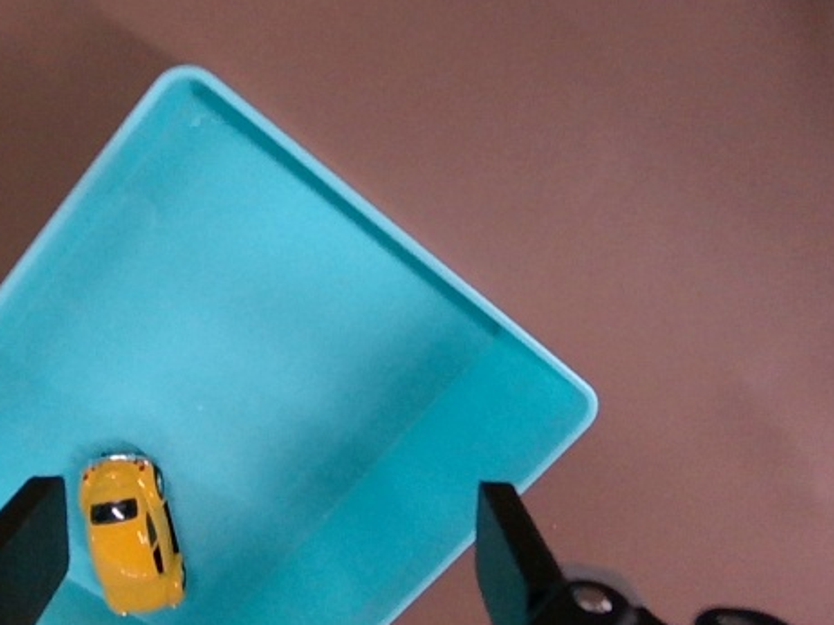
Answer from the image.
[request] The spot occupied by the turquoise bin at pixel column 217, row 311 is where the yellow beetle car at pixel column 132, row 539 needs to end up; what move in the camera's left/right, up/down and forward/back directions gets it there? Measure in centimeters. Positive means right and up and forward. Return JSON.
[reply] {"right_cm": 4.6, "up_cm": 12.5, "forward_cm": 0.6}
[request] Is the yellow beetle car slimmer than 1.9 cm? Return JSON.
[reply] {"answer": false}
